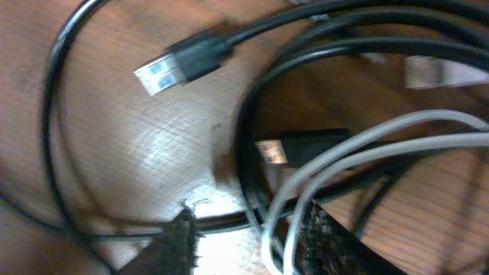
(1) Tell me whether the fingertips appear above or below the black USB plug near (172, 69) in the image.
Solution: Below
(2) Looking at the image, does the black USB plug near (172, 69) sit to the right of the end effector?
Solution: No
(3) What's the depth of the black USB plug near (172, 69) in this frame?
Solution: Approximately 107 mm
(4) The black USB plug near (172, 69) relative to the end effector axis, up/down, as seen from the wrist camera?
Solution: 53 mm up
